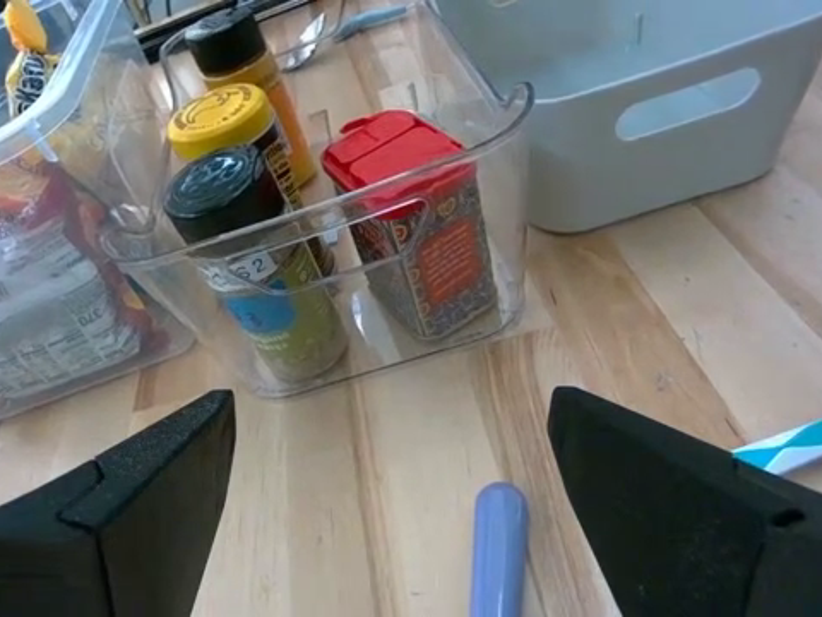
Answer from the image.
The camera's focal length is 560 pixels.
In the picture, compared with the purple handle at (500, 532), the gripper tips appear higher.
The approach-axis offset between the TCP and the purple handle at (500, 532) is 6.2 centimeters.
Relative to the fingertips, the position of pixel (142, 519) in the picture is lower.
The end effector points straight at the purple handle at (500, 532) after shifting 4.6 centimeters to the right and 8.5 centimeters down.
